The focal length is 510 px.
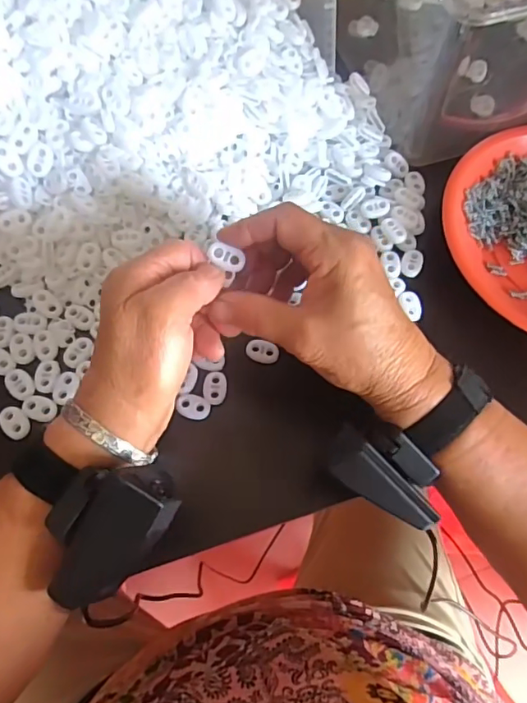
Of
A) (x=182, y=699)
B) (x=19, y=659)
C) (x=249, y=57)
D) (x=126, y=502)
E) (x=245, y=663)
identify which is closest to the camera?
(x=126, y=502)

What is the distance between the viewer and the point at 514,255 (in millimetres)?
384

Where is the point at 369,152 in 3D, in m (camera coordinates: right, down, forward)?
(0.085, -0.159, 0.408)

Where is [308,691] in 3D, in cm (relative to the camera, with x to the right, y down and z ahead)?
(2.5, 19.1, 28.8)

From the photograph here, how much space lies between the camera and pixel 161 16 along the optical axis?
1.178 ft

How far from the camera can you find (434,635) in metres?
0.46

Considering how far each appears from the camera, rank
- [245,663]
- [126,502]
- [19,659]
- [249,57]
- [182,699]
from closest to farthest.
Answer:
1. [126,502]
2. [19,659]
3. [182,699]
4. [245,663]
5. [249,57]

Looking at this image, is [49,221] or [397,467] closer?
[397,467]

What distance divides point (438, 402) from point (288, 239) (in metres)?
0.12

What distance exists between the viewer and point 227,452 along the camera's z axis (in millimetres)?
341

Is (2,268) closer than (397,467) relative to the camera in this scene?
No

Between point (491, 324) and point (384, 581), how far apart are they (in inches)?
11.14

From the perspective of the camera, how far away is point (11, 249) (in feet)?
1.16

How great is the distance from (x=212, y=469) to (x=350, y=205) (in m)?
0.22

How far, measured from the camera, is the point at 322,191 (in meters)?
0.40

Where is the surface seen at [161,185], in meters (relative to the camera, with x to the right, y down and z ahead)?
(-0.075, -0.121, 0.374)

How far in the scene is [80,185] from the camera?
1.154ft

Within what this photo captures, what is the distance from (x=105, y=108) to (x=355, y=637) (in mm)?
409

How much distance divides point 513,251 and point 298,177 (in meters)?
0.17

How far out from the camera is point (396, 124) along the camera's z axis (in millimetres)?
417

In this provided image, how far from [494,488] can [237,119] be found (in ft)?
1.01

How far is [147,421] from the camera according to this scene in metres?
0.26

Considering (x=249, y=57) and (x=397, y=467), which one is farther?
(x=249, y=57)
